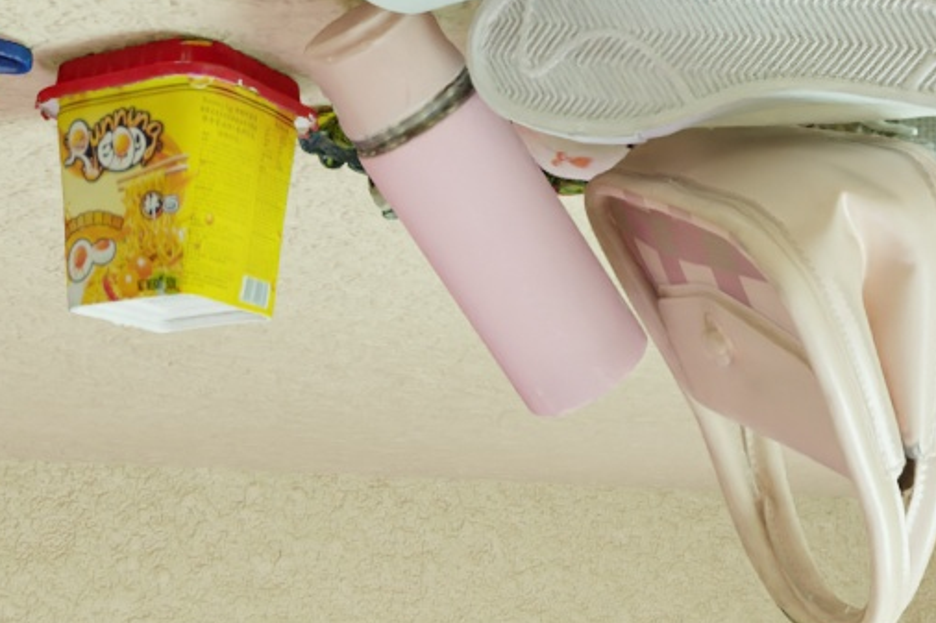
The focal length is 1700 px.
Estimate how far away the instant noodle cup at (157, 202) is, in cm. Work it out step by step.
Edge pixels: (174, 38), (174, 332)
Physical span across the view ≈ 14.5 cm
Span in the image = 332 - 38 = 294 px
Depth = focal length × physical span / span in the image = 1700 × 14.5 / 294 = 83.8 cm
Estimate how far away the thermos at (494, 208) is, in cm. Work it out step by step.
Edge pixels: (344, 15), (606, 394)
Physical span across the view ≈ 20.7 cm
Span in the image = √((606 - 344)² + (394 - 15)²) = 461 px
Depth = focal length × physical span / span in the image = 1700 × 20.7 / 461 = 76.3 cm
